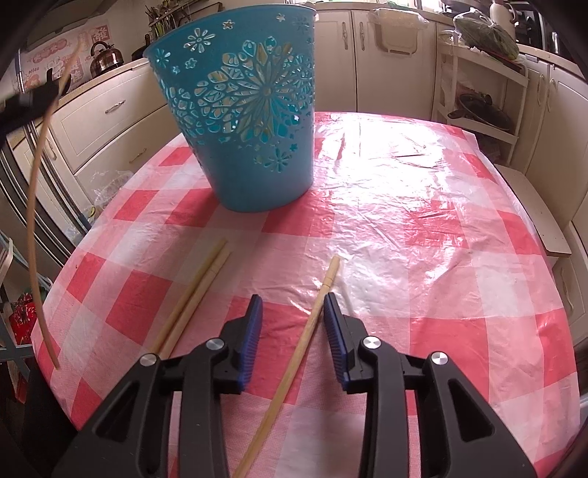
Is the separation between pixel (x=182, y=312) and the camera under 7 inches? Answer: Yes.
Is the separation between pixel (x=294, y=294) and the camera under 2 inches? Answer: No.
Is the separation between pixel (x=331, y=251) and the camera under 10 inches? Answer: Yes.
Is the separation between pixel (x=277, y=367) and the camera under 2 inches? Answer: No.
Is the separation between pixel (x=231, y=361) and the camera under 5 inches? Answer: Yes.
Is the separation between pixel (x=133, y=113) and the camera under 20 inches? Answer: No.
